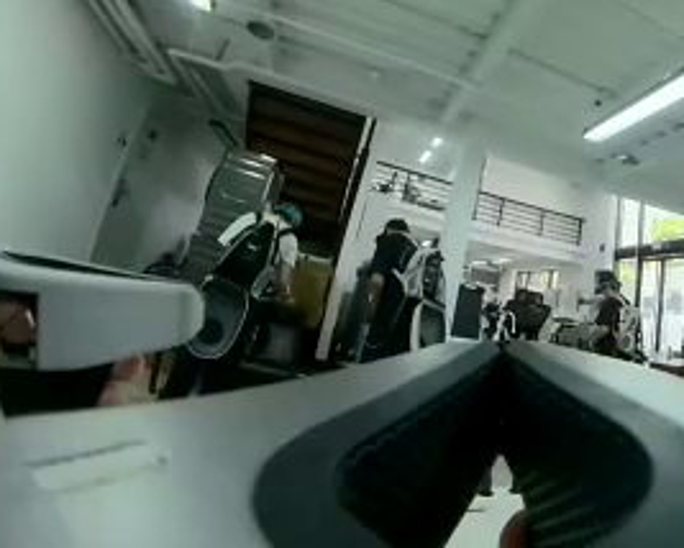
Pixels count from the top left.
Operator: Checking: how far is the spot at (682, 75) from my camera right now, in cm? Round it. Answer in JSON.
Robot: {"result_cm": 130}
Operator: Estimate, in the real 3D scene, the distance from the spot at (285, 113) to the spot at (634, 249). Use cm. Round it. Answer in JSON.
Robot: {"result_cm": 500}
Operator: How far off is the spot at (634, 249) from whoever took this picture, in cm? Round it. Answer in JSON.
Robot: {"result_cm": 453}
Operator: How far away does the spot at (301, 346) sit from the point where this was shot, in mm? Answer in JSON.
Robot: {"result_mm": 3534}
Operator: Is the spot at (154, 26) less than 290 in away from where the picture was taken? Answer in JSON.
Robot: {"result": true}
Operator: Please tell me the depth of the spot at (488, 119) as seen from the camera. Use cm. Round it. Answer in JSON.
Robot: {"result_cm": 327}
